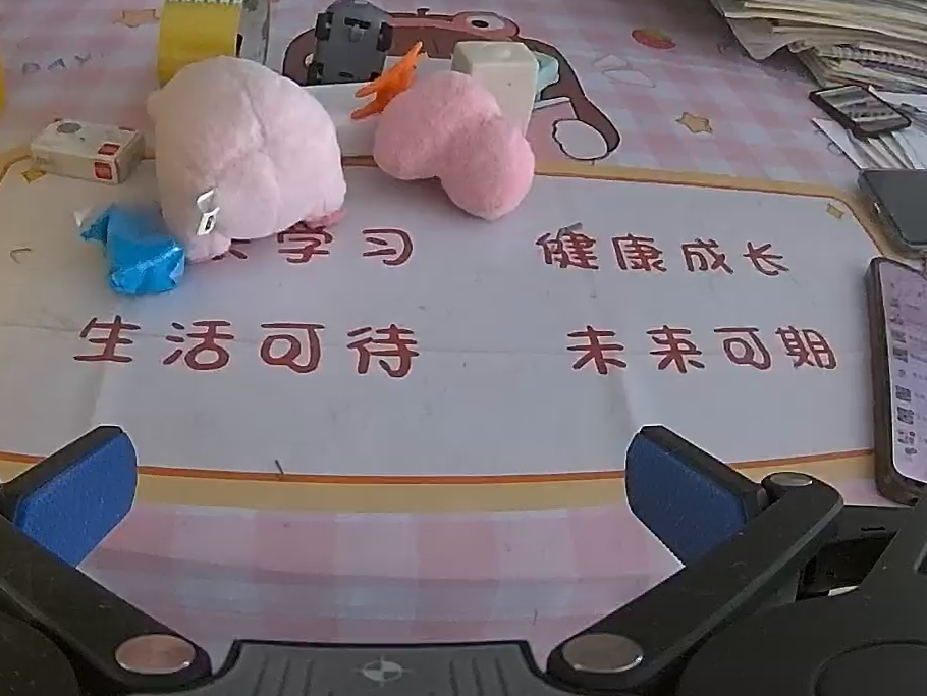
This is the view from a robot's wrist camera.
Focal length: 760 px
<question>If the camera image is displayed rotated a half-turn, which side, left or right, would the smaller pink plush at (456, 147) be on relative to the pale pink plush at (240, 155)?</question>
<answer>left</answer>
<question>Suppose the image is rotated so its left edge becomes the top edge. Would the yellow tape roll be below or above the smaller pink plush at (456, 147)?</question>
<answer>above</answer>
<question>If the camera wanted to lean toward the small white-and-red box at (88, 150), which way would it lean, left or right?</question>
<answer>left</answer>
